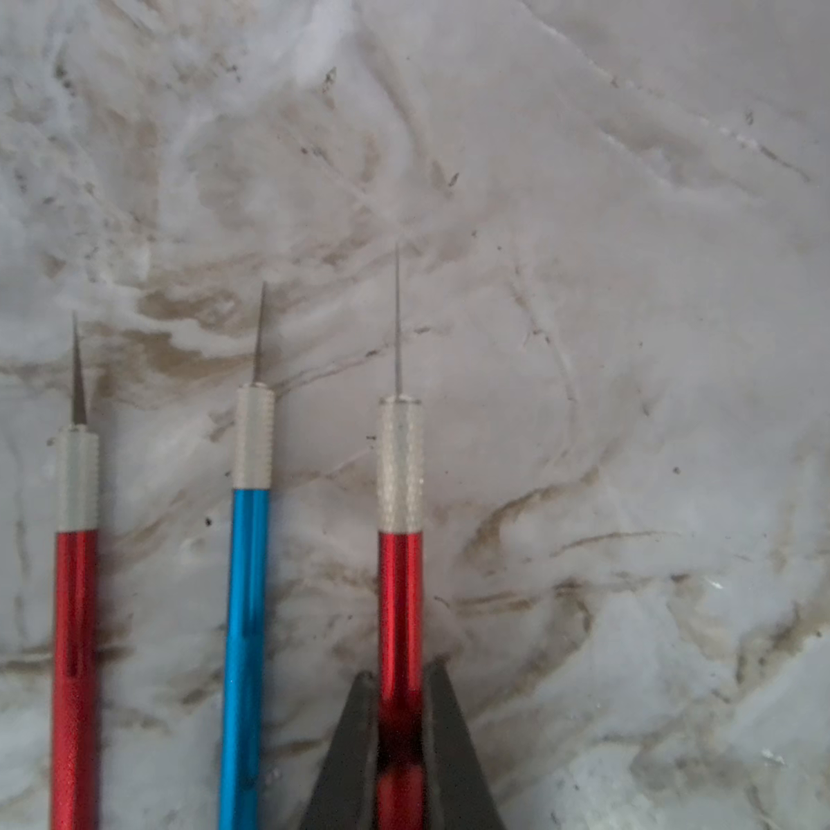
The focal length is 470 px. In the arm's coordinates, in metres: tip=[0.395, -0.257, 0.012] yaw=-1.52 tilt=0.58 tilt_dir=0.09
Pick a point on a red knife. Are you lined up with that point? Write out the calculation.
Red knife: pixel (400, 588)
Going straight down, the gripper lands at: (392, 695)
Offset right in the picture ≈ 0.002 m
Offset up in the picture ≈ 0.020 m
Picture right, in the arm's axes = (cos(yaw), sin(yaw)) = (cos(-1.52), sin(-1.52)) = (0.051, -0.999)
Picture up, in the arm's axes = (-sin(yaw), cos(yaw)) = (0.999, 0.051)
Move = offset right * picture right + offset up * picture up = 0.002 * (0.051, -0.999) + 0.020 * (0.999, 0.051) = (0.020, -0.001) m
New position = tip + move = (0.395, -0.257) + (0.020, -0.001) = (0.415, -0.258) m
Length of the move = sqrt(0.020^2 + (-0.001)^2) = 0.02002 m
Lined up (within 0.02 m)? 0.02002 >= 0.02, so no
